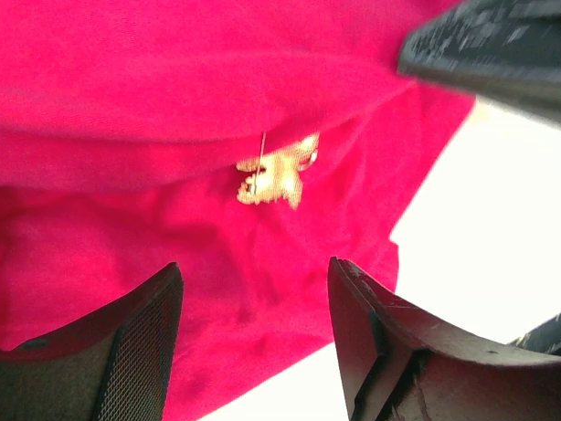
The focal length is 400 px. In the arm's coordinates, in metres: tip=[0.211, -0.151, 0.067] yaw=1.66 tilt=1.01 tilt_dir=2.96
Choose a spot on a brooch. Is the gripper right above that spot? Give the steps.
Brooch: at (279, 172)
Going straight down, the gripper lands at: (220, 266)
Gap right in the image ~ 0.019 m
Gap up in the image ~ 0.043 m
Image right, in the arm's axes = (cos(yaw), sin(yaw)) = (cos(1.66), sin(1.66)) = (-0.089, 0.996)
Image up, in the arm's axes = (-sin(yaw), cos(yaw)) = (-0.996, -0.089)
Move = gap right * image right + gap up * image up = 0.019 * (-0.089, 0.996) + 0.043 * (-0.996, -0.089) = (-0.045, 0.015) m
New position = tip + move = (0.211, -0.151) + (-0.045, 0.015) = (0.166, -0.136) m
Length of the move = sqrt((-0.045)**2 + 0.015**2) = 0.047 m
Lined up (within 0.02 m)? 0.047 >= 0.02, so no
